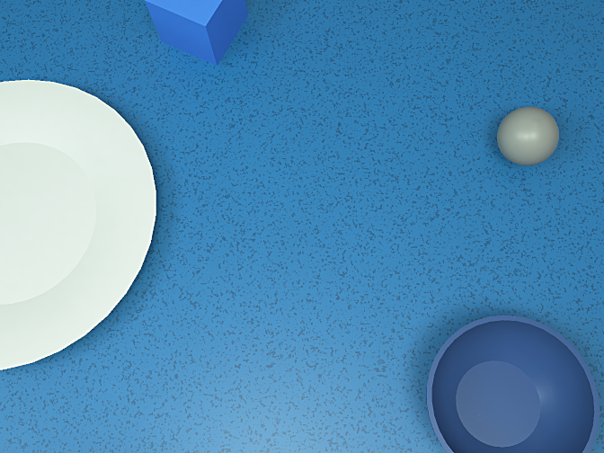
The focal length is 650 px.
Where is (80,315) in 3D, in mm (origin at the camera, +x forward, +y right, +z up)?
(423, -143, -57)

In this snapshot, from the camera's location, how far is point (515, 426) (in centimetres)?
40.0

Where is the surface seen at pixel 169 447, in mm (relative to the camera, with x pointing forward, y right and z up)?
(408, -83, -138)

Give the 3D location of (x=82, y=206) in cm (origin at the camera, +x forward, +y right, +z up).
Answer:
(45.7, -15.4, 1.4)

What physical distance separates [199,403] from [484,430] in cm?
17.8

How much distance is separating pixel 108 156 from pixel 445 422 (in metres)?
0.286

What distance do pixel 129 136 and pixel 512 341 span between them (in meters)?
0.291

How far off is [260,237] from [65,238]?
0.134m

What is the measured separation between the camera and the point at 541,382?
40.5 cm

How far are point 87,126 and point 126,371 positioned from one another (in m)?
0.176

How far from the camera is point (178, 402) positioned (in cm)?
41.6

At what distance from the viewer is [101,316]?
0.420 meters

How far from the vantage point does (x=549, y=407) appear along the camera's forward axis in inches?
15.74

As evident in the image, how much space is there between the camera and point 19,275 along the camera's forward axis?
443 mm

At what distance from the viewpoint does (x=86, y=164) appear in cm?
46.5

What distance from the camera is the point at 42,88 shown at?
1.561ft

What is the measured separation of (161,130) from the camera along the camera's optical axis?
0.478m
